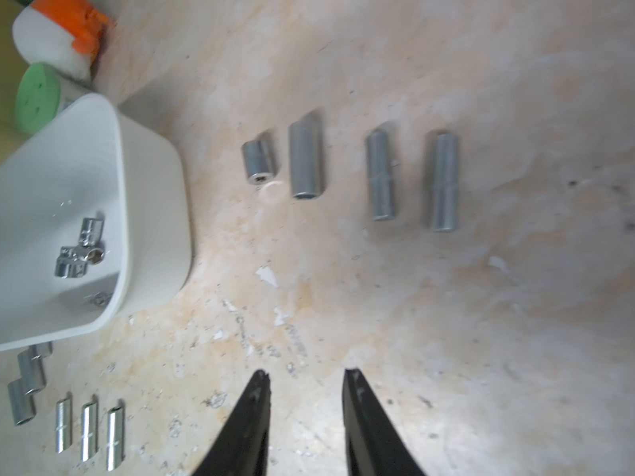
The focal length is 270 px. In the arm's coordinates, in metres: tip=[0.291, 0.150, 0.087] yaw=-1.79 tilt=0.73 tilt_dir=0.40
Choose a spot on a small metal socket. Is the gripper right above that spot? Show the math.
Small metal socket: at (23, 407)
Spot straight below the gripper: (357, 334)
Gap right in the image ≈ -0.407 m
Gap up in the image ≈ -0.126 m
Image right, in the arm's axes = (cos(yaw), sin(yaw)) = (cos(-1.79), sin(-1.79)) = (-0.217, -0.976)
Image up, in the arm's axes = (-sin(yaw), cos(yaw)) = (0.976, -0.217)
Move = gap right * image right + gap up * image up = -0.407 * (-0.217, -0.976) + (-0.126) * (0.976, -0.217) = (-0.035, 0.425) m
Goal = tip + move = (0.291, 0.150) + (-0.035, 0.425) = (0.256, 0.575) m
Distance to move = sqrt((-0.035)^2 + 0.425^2) = 0.426 m
Lined up (within 0.02 m)? 0.426 >= 0.02, so no
